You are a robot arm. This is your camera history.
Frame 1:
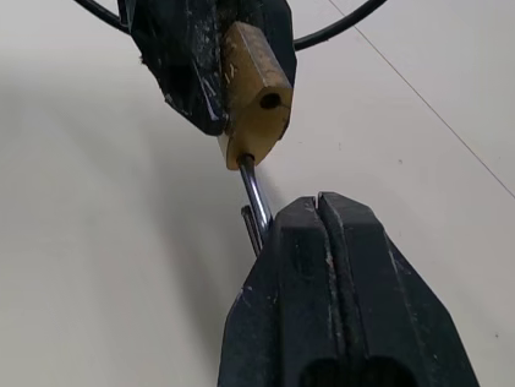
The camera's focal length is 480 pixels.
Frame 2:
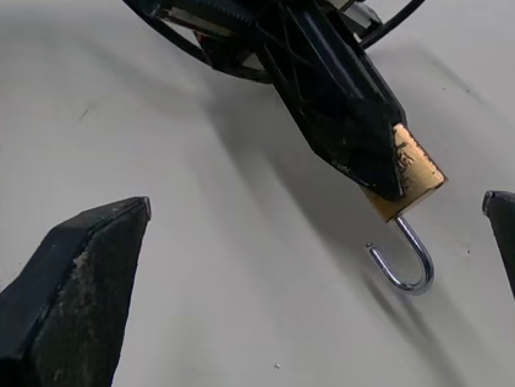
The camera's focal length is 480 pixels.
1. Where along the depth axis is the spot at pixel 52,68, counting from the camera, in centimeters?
Around 25.9 cm.
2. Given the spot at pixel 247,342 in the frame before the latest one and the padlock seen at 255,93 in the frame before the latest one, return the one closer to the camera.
The spot at pixel 247,342 in the frame before the latest one.
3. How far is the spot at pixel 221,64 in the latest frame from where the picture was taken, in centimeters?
Around 18.6 cm.
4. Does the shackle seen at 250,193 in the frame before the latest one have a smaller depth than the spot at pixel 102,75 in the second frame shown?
Yep.
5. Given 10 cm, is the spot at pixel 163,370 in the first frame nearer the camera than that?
Nope.
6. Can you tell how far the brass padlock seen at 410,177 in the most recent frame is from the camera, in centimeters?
Around 14.6 cm.
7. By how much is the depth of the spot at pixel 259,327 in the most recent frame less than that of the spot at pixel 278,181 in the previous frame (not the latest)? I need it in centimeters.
12.8 cm.
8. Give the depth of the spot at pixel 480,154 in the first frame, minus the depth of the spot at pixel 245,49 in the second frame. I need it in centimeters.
19.0 cm.
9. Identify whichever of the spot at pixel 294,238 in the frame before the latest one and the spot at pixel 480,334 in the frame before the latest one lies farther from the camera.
The spot at pixel 480,334 in the frame before the latest one.
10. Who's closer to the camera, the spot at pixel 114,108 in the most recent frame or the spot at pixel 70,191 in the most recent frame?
The spot at pixel 70,191 in the most recent frame.
